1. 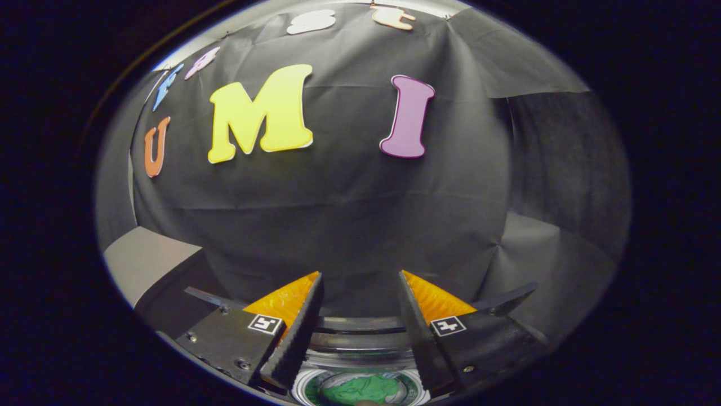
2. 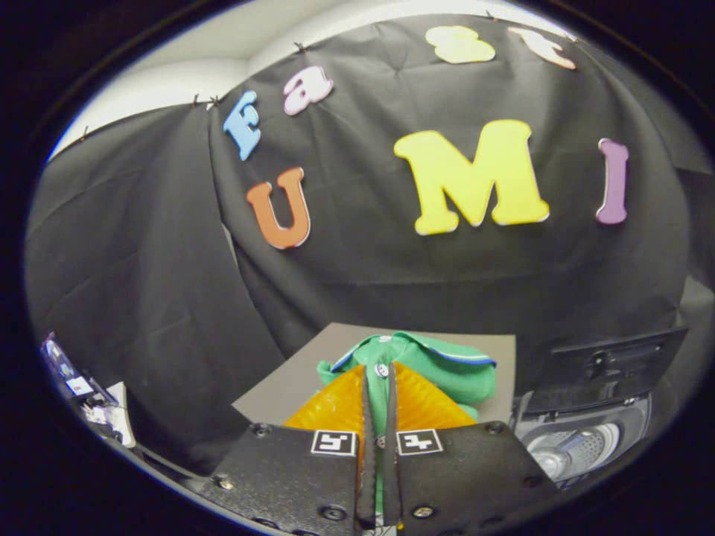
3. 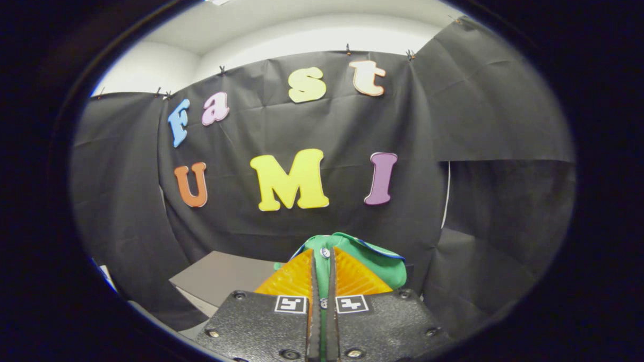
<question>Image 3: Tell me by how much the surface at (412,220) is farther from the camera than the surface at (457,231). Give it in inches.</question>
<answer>7 inches</answer>
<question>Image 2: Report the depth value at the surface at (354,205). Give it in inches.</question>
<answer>27 inches</answer>
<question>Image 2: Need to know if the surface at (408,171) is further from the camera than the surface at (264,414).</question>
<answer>yep</answer>
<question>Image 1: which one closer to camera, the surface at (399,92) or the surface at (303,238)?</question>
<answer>the surface at (399,92)</answer>
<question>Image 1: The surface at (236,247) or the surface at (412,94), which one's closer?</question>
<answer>the surface at (412,94)</answer>
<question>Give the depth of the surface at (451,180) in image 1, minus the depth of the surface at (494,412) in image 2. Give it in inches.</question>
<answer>12 inches</answer>
